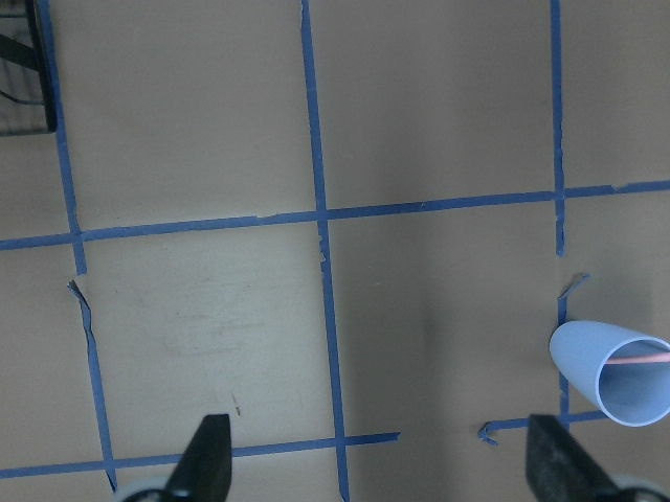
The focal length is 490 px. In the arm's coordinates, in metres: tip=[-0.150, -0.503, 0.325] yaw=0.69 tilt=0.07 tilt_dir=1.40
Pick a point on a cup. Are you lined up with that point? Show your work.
Cup: pixel (612, 374)
Where the gripper would land: (336, 286)
Gap right in the image ≈ 0.268 m
Gap up in the image ≈ -0.092 m
Image right, in the arm's axes = (cos(yaw), sin(yaw)) = (cos(0.69), sin(0.69)) = (0.771, 0.637)
Image up, in the arm's axes = (-sin(yaw), cos(yaw)) = (-0.637, 0.771)
Move = gap right × image right + gap up × image up = 0.268 × (0.771, 0.637) + (-0.092) × (-0.637, 0.771) = (0.265, 0.100) m
New position = tip + move = (-0.150, -0.503) + (0.265, 0.100) = (0.115, -0.403) m
Length of the move = √(0.265² + 0.100²) = 0.283 m
Lined up (within 0.02 m)? 0.283 ≥ 0.02, so no
